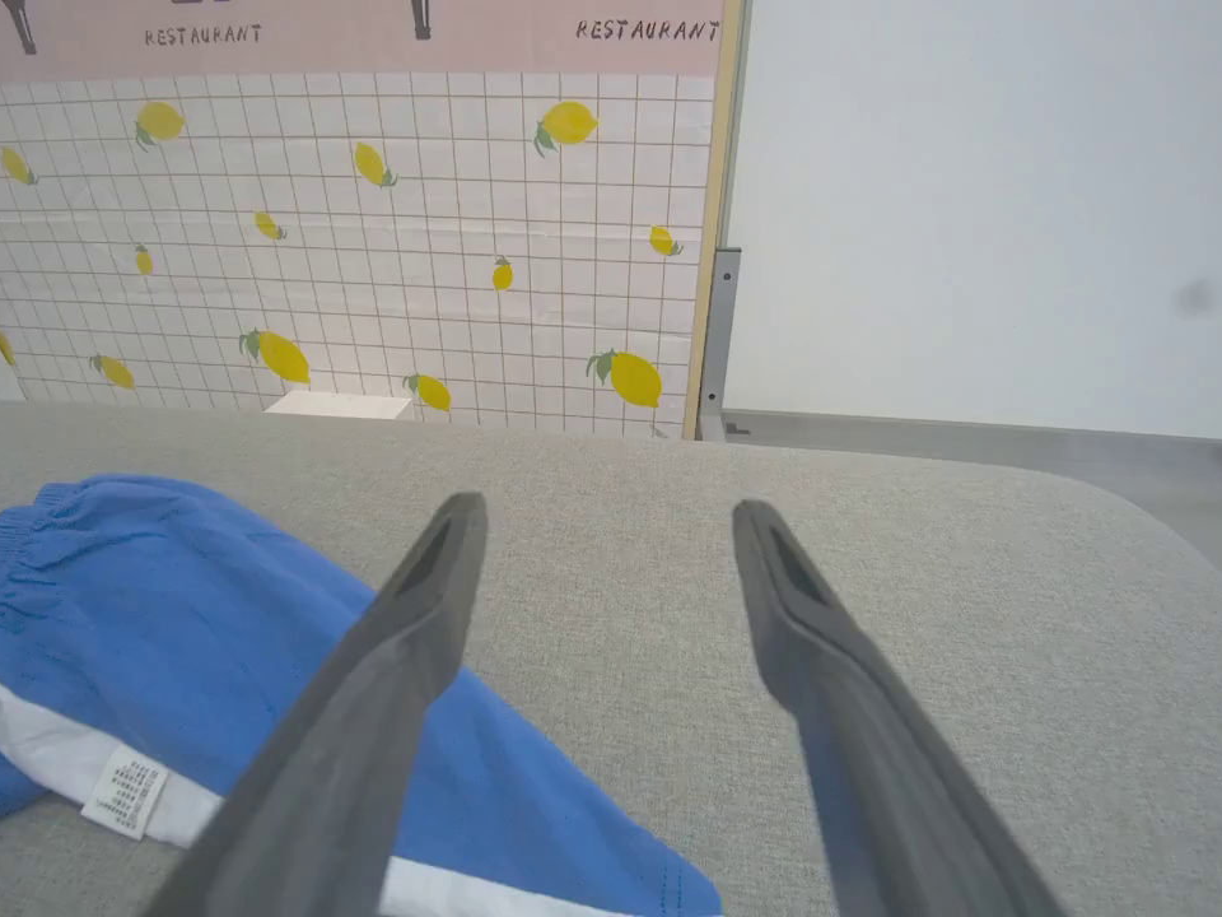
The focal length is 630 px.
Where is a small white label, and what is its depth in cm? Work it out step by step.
Pixel: (130, 785)
Opposite edges: (109, 828), (145, 756)
Size in pixels = √((145 - 109)² + (828 - 756)²) = 80 px
Actual size ≈ 2.7 cm
Distance = focal length · actual size / size in pixels = 630 · 2.7 / 80 = 21.3 cm
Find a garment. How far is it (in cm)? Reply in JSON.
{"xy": [141, 619], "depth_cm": 25.3}
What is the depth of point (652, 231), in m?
0.87
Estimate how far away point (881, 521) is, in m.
0.39
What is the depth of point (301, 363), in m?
1.05
